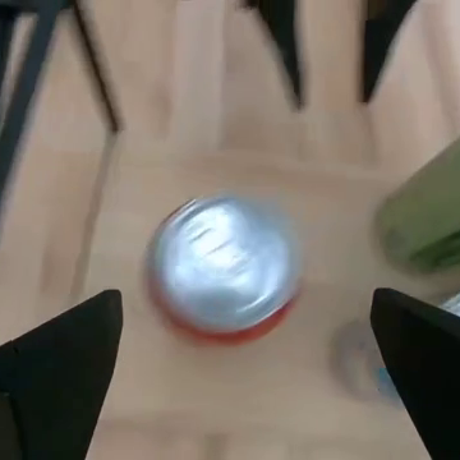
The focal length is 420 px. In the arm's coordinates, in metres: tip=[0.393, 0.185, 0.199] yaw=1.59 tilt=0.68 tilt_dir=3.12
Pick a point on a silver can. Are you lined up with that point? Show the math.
Silver can: at (222, 254)
Going straight down, the gripper lands at: (235, 325)
Gap right in the picture: about -0.005 m
Gap up in the picture: about 0.028 m
Picture right, in the arm's axes = (cos(yaw), sin(yaw)) = (cos(1.59), sin(1.59)) = (-0.019, 1.000)
Picture up, in the arm's axes = (-sin(yaw), cos(yaw)) = (-1.000, -0.019)
Move = gap right * picture right + gap up * picture up = -0.005 * (-0.019, 1.000) + 0.028 * (-1.000, -0.019) = (-0.028, -0.006) m
Goal = tip + move = (0.393, 0.185) + (-0.028, -0.006) = (0.365, 0.179) m
Length of the move = sqrt((-0.028)^2 + (-0.006)^2) = 0.029 m
Lined up (within 0.02 m)? 0.029 >= 0.02, so no
